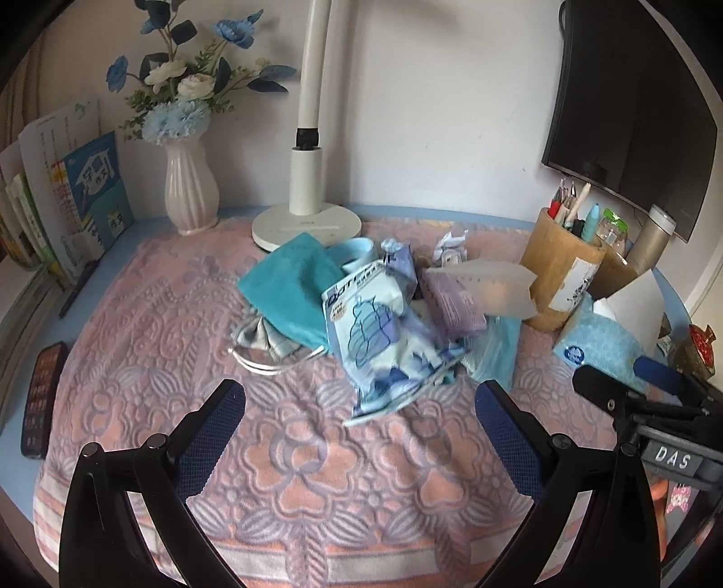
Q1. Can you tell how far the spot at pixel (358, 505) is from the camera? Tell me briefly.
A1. Around 15.1 cm.

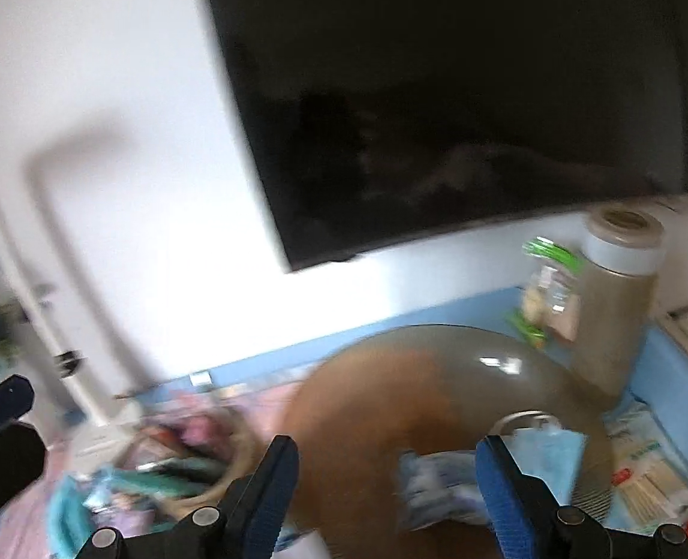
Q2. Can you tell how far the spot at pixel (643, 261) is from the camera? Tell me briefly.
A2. Around 18.7 cm.

